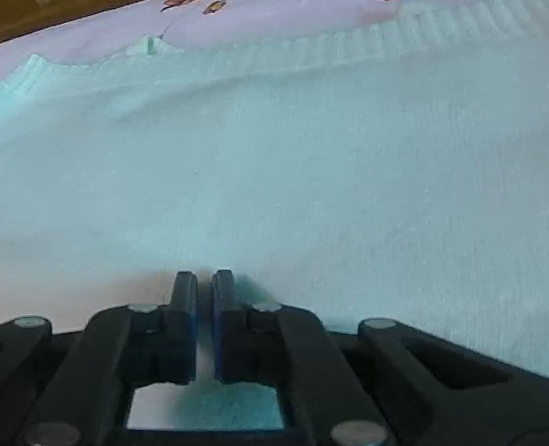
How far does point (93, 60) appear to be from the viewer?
28.8 centimetres

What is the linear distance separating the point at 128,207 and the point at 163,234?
2.6 centimetres

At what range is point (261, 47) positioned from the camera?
0.794 ft

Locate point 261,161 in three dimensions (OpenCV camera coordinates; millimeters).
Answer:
(-4, -22, 188)

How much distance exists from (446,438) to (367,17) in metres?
0.218

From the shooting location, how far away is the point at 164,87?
24.2 cm

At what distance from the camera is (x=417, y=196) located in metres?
0.159

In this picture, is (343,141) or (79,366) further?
(343,141)

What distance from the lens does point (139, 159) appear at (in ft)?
0.683

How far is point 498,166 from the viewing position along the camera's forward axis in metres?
0.157

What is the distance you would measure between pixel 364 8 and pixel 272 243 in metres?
0.146

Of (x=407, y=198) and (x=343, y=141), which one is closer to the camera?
(x=407, y=198)

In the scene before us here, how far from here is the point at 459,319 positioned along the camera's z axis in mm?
129

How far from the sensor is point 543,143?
0.515 feet

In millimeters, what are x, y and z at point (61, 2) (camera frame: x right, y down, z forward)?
(-322, -335, 696)

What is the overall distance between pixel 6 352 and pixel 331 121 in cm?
14.6

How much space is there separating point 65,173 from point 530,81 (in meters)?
0.197

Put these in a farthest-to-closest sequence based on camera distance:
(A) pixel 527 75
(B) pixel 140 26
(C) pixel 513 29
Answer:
(B) pixel 140 26
(C) pixel 513 29
(A) pixel 527 75

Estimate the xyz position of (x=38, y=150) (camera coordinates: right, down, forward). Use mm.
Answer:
(-115, -34, 234)

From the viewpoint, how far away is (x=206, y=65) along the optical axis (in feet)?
0.802

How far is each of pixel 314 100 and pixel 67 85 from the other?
0.152m

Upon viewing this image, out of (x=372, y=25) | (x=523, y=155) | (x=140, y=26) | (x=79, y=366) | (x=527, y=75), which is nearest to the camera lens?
(x=79, y=366)

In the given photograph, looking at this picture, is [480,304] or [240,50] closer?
[480,304]
